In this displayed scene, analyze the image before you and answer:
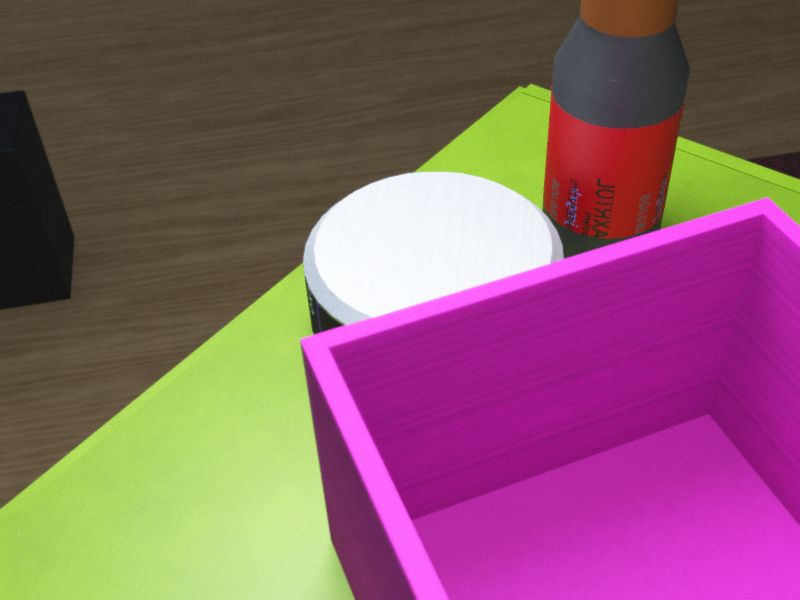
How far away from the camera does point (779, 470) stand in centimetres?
28.2

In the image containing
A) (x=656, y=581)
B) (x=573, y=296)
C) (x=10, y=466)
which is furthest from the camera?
(x=10, y=466)

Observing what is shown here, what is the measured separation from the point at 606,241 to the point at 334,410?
17.2 centimetres

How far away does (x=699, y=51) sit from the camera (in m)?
2.591

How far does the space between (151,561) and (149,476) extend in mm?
30

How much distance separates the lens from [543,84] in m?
2.504

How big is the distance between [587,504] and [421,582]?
11.6cm

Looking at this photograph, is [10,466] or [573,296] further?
[10,466]

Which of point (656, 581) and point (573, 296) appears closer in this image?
point (573, 296)

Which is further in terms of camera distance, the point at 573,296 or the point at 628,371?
the point at 628,371

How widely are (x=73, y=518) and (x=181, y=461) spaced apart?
0.115 feet

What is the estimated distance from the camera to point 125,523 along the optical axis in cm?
29.3

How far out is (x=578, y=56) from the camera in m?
0.319

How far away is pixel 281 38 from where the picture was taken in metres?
2.720

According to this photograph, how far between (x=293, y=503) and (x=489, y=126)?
0.673 feet

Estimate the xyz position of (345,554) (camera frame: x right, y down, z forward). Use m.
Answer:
(-0.014, 0.067, 0.263)

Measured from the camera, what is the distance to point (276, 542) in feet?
0.938

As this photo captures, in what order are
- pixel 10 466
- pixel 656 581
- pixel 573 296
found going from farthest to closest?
pixel 10 466 > pixel 656 581 > pixel 573 296

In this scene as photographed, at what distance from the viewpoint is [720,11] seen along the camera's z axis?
2.738m

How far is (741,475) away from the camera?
0.293m

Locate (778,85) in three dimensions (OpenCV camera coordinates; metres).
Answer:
(0.932, -0.528, 2.462)

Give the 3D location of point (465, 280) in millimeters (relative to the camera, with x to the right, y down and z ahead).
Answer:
(20, -6, 311)

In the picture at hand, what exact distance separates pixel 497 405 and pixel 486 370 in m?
0.016
